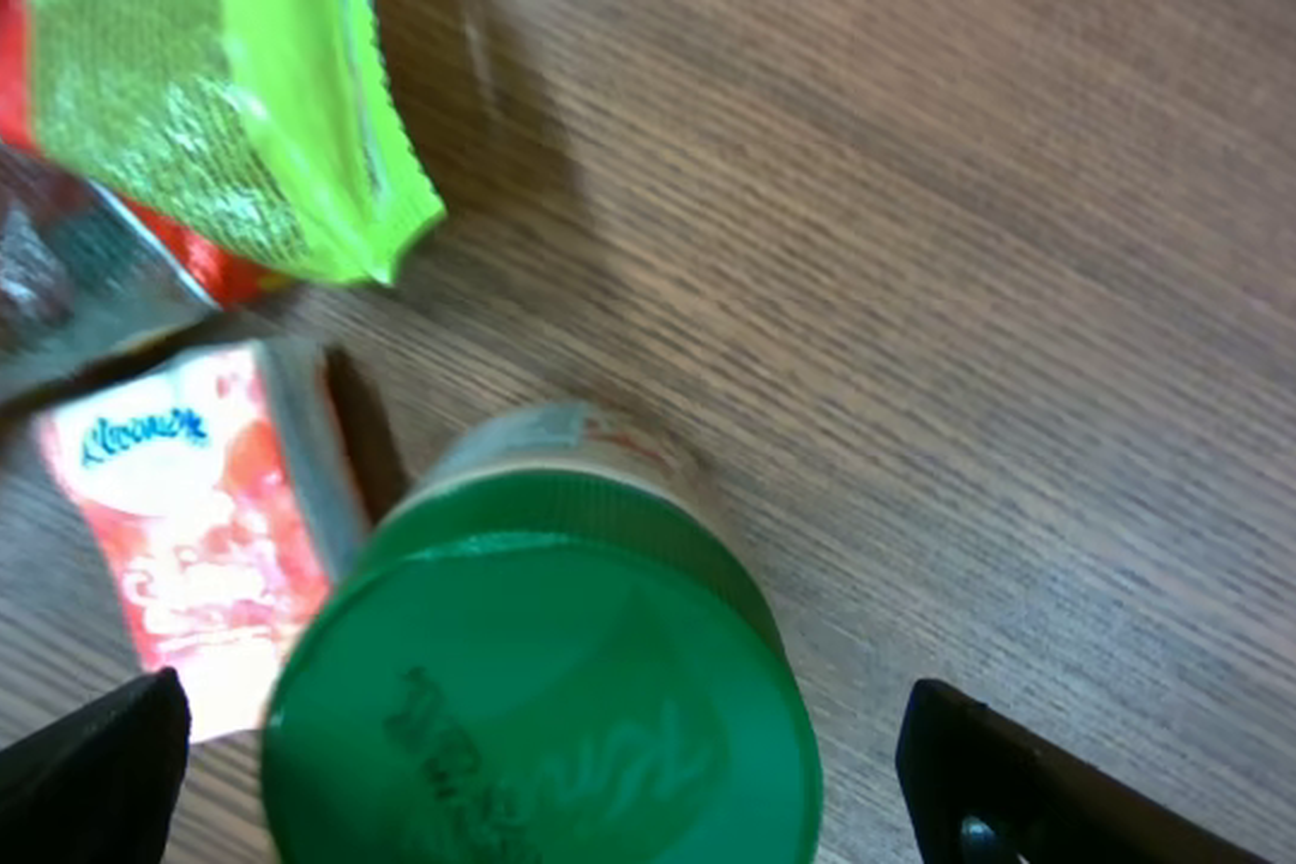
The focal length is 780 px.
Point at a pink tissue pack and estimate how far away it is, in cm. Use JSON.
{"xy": [193, 541], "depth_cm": 14.5}
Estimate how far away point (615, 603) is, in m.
0.083
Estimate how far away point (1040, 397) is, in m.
0.156
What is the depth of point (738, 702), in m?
0.085
